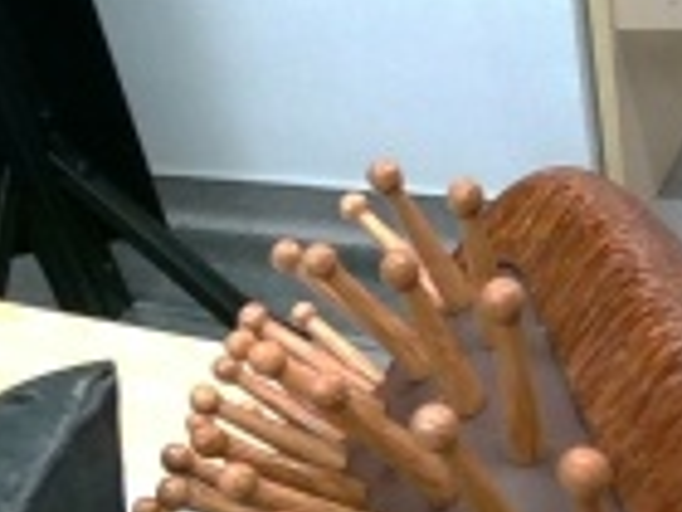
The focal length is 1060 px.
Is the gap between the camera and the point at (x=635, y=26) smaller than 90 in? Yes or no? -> yes
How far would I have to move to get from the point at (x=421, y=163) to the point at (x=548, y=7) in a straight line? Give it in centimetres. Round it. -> 31 cm
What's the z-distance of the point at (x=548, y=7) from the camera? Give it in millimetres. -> 1331 mm
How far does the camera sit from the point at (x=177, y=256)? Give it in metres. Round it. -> 1.49 m
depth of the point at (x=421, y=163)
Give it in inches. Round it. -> 61 in
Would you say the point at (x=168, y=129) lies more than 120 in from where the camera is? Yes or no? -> no
